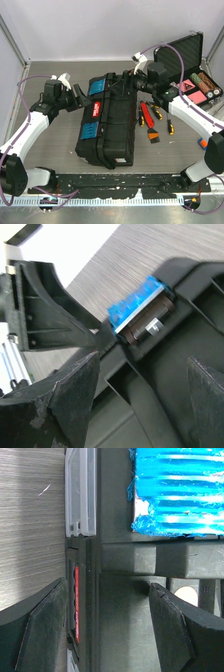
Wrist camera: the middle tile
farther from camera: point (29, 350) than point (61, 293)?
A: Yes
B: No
B

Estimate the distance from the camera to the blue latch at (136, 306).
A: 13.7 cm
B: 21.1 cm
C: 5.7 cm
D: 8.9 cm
B

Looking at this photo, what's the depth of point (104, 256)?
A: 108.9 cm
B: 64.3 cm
B

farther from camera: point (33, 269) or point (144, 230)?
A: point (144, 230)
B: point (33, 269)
A

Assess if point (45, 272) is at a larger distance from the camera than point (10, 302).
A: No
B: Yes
B

